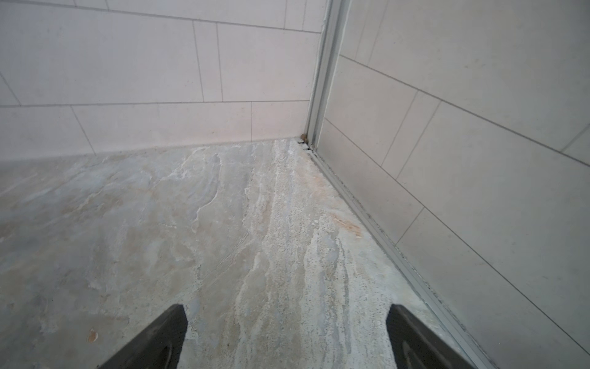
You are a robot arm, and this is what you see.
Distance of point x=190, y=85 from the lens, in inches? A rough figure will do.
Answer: 15 inches
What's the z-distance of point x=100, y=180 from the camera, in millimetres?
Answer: 332 millimetres
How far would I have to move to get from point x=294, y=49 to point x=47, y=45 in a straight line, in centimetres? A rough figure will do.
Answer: 39 centimetres
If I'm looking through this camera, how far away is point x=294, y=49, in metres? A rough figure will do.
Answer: 0.42 metres
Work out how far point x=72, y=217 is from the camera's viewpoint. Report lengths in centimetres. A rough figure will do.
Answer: 28 centimetres
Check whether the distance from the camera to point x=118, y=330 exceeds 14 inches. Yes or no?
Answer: no
